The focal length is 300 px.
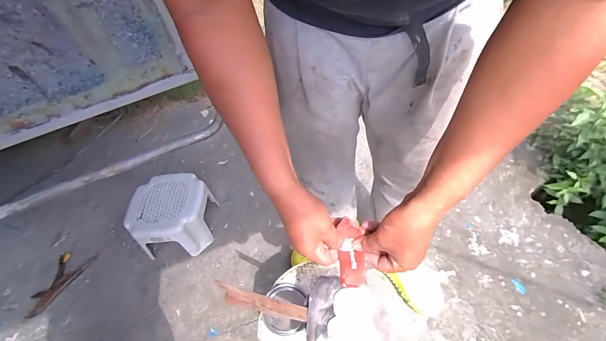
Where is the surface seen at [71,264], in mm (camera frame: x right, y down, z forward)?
(-896, 365, 1149)

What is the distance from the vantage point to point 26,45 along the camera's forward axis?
21.03 inches

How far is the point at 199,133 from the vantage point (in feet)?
2.839

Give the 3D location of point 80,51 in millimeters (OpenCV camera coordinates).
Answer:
(-428, -229, 570)

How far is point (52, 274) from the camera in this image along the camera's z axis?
3.799 ft

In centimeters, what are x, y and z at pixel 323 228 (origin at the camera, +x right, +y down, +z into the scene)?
(2.8, 7.8, 40.3)

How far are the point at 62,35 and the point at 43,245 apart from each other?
103.9 cm

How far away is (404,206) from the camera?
0.370m

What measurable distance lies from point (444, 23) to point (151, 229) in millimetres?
1011

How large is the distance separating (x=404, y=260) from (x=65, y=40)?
27.16 inches

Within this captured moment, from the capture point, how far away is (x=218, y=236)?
3.789 ft

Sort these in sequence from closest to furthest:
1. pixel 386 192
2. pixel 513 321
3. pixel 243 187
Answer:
pixel 386 192, pixel 513 321, pixel 243 187

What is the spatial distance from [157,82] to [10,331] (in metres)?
1.015

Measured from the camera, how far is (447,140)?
0.344 metres

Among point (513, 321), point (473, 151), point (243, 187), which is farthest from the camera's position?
point (243, 187)

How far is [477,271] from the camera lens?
983 millimetres

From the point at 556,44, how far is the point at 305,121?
39.0 cm

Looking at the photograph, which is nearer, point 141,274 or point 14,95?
point 14,95

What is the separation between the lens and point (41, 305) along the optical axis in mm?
1012

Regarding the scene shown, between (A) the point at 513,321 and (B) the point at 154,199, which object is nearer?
(A) the point at 513,321

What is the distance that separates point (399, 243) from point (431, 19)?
0.318m

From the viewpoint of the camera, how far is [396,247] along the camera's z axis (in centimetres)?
37.6

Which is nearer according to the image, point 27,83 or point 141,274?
point 27,83
